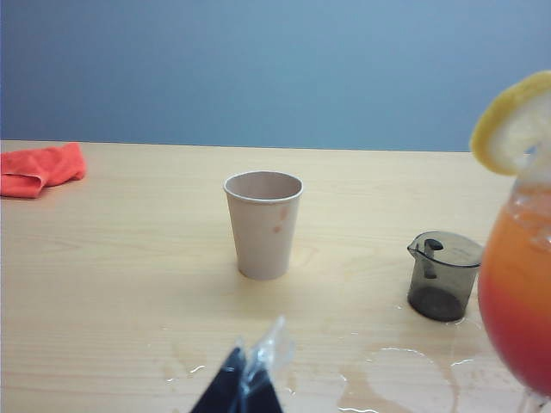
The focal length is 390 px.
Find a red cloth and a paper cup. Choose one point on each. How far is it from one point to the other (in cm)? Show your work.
Red cloth: at (39, 169), depth ≈ 57.0 cm
Paper cup: at (264, 224), depth ≈ 35.6 cm
Offset in the image plane ≈ 34.4 cm
Depth offset = 57.0 - 35.6 = 21.4 cm
Straight-line distance = √(offset in the image plane² + depth offset²) = √(34.4² + 21.4²) = 40.5 cm
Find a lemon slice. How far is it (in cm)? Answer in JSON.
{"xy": [513, 125], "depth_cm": 14.8}
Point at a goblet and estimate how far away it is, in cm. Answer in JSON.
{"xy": [520, 302], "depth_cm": 14.5}
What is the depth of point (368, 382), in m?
0.287
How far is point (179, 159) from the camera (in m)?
0.704
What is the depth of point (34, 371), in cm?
28.7
